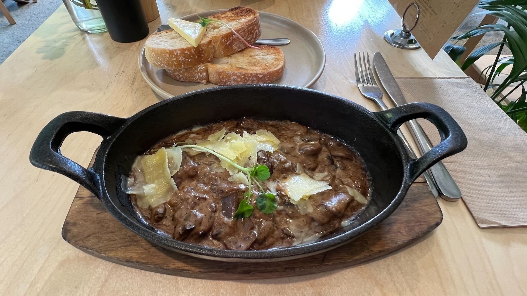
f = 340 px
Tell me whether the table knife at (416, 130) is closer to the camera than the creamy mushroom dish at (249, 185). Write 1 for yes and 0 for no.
0
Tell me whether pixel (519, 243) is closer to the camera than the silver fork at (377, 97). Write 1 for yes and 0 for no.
1
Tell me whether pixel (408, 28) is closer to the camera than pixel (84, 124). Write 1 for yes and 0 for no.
0
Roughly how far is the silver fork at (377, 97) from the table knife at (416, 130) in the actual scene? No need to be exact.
around 5 cm
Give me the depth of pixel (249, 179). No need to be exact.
around 22 cm
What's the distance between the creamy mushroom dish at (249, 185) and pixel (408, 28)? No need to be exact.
around 29 cm
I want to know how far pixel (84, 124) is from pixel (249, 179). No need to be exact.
around 10 cm
